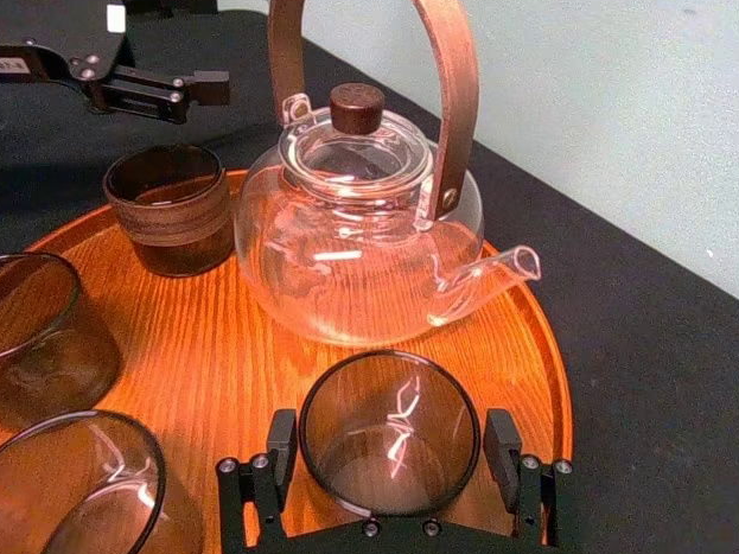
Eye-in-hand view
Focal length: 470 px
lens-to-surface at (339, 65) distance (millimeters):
581
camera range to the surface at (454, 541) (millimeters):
121
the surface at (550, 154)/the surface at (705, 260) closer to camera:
surface at (705, 260)
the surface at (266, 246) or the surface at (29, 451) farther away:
surface at (266, 246)
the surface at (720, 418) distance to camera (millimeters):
241
